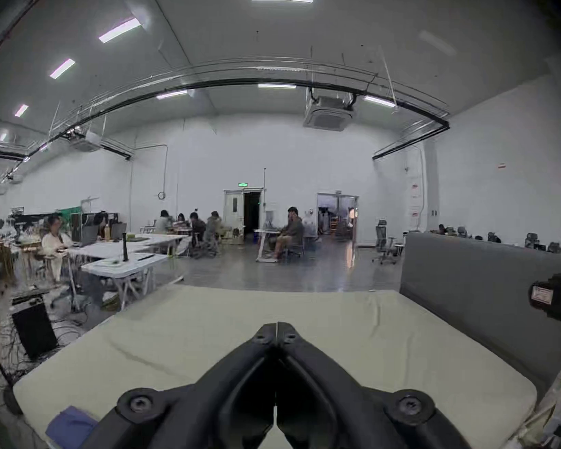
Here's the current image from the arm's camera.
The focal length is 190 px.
measured depth of pixel (417, 234): 4.2 feet
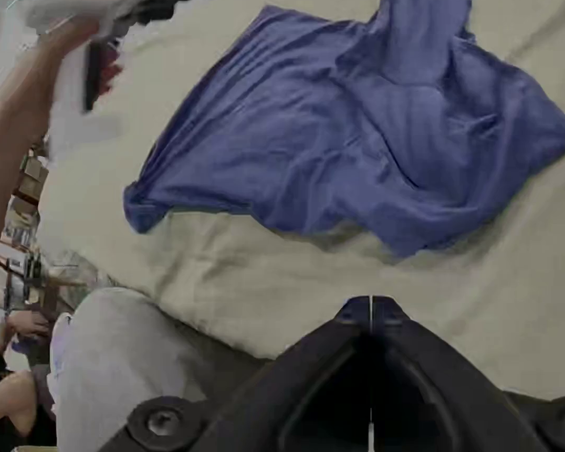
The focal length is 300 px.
measured depth of pixel (280, 226): 0.9 feet
